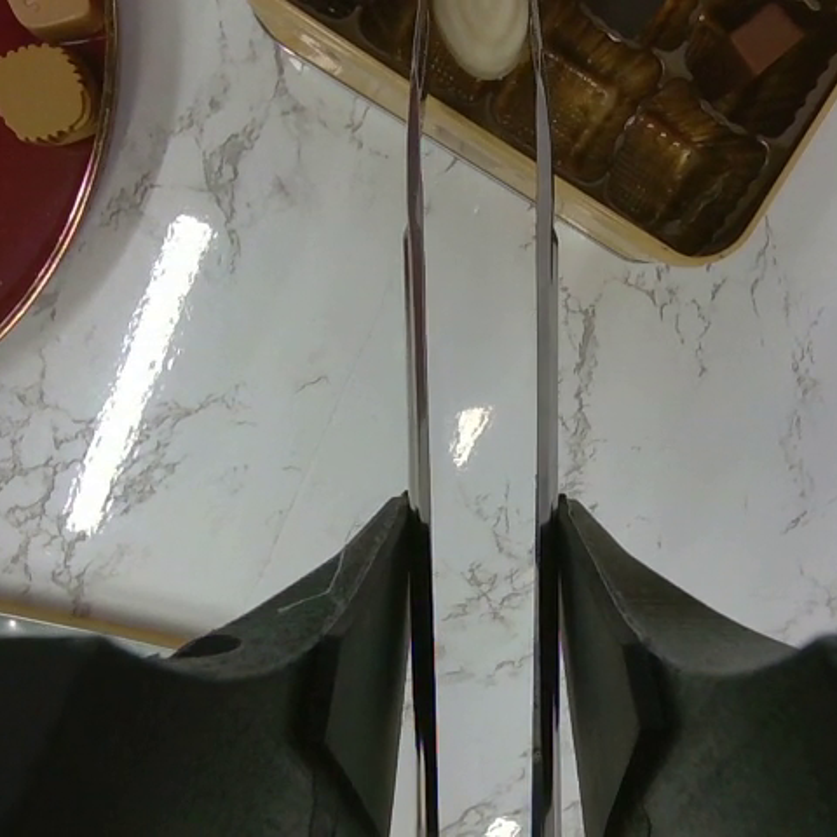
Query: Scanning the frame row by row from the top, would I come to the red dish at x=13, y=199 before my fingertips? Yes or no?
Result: Yes.
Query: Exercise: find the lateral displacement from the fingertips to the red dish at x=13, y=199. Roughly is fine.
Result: It's 0.16 m to the left.
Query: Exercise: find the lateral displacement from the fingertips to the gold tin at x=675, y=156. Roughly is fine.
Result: It's 0.07 m to the right.
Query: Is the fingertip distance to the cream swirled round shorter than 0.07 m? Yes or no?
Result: no
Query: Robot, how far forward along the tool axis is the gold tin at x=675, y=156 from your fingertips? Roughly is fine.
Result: Still 0.16 m.
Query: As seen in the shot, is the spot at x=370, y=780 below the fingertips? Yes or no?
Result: Yes.
